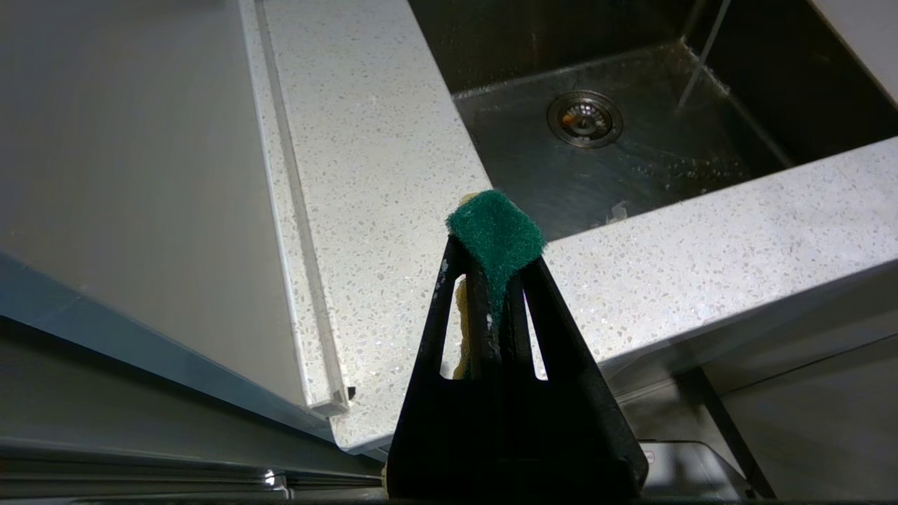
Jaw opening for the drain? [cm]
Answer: 12.0 cm
